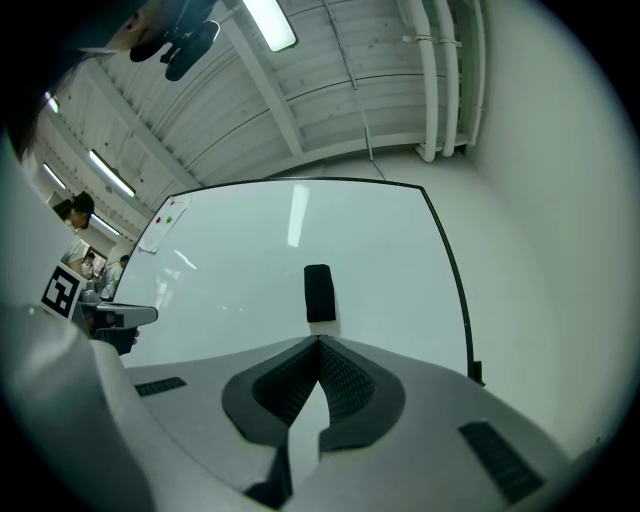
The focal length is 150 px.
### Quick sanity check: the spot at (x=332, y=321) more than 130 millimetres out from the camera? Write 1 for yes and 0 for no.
1

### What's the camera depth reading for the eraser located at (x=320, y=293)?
~294 millimetres.

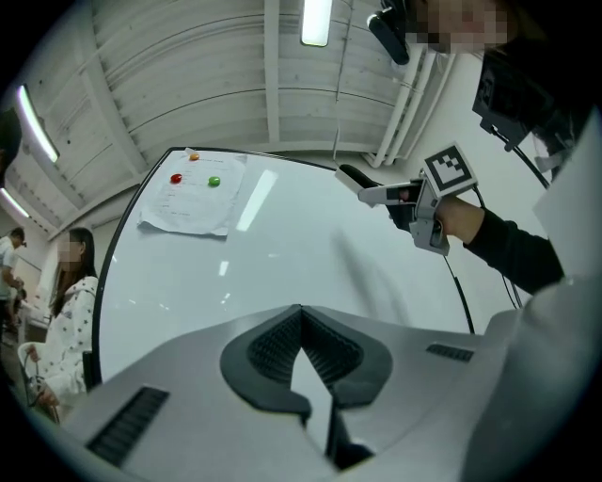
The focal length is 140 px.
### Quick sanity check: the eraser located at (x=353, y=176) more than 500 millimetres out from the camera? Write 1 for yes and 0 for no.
0

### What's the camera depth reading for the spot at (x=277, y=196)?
~354 millimetres.

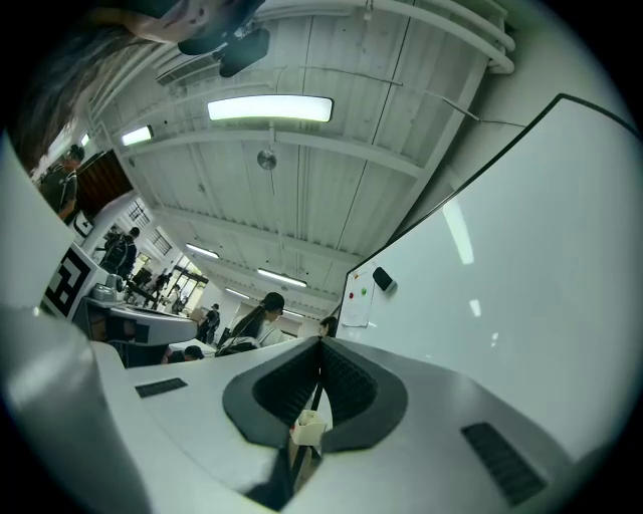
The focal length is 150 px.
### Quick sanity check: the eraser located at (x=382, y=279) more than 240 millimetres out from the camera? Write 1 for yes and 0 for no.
1

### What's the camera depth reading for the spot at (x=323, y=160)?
~1443 millimetres.

